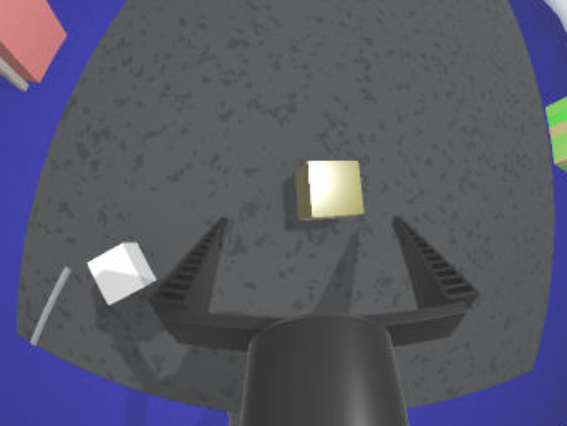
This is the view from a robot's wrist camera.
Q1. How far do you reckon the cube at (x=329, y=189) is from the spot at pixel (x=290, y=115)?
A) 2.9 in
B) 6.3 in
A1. A

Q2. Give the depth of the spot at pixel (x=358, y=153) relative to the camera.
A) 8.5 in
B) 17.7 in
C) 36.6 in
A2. A

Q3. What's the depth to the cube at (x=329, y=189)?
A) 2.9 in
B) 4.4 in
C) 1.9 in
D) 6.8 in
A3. D

